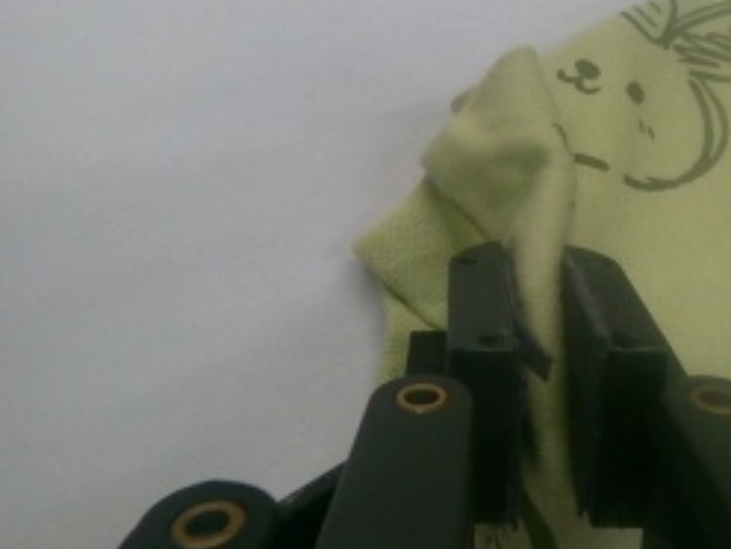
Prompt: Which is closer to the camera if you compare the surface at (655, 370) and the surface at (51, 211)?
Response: The surface at (655, 370).

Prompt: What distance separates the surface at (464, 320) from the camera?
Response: 9 centimetres.

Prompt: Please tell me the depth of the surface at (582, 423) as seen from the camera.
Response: 8 centimetres.

